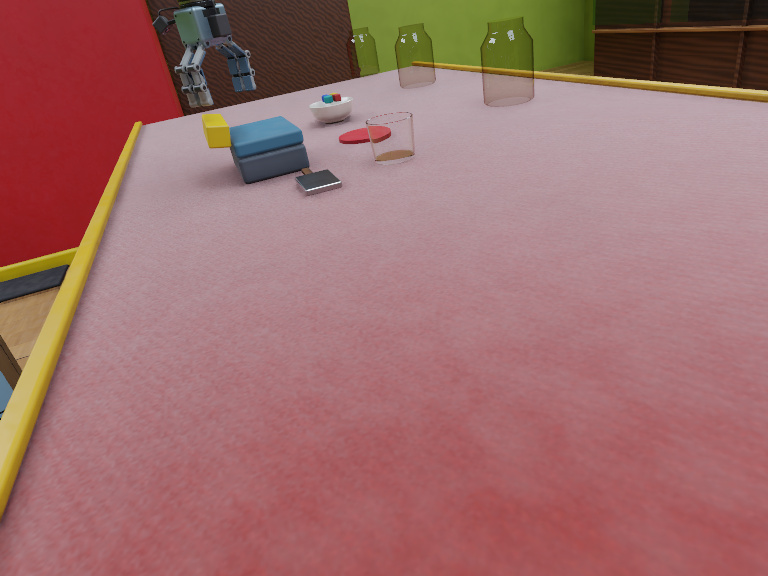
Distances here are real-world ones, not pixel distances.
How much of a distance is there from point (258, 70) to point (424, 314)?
4.231 meters

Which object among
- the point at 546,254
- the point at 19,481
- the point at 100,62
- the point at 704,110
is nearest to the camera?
the point at 19,481

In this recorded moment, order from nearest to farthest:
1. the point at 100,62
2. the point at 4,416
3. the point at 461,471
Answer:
the point at 461,471
the point at 4,416
the point at 100,62

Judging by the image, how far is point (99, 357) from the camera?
0.517m

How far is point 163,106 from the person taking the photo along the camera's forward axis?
2.868m

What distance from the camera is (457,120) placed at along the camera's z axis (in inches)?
46.41

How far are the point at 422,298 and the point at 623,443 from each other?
0.238 m

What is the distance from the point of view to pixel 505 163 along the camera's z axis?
2.781 feet

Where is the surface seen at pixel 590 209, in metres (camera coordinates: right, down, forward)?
(0.251, -0.095, 0.635)

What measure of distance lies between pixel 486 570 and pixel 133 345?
0.410 metres

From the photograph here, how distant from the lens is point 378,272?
0.580 metres

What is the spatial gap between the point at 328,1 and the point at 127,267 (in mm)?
4117

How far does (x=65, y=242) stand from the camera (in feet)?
9.756

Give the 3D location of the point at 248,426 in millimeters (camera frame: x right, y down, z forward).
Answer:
(-102, 104, 392)

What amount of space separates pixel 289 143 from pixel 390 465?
77.1 cm

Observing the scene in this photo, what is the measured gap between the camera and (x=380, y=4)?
542.6cm

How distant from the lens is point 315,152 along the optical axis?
1132 mm

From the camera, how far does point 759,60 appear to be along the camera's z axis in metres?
3.704

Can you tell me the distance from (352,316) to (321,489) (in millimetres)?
204

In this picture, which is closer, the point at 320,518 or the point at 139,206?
the point at 320,518

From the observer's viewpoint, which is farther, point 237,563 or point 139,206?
point 139,206

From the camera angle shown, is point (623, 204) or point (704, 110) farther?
point (704, 110)

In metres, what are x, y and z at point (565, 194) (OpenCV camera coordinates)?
(0.240, -0.124, 0.690)
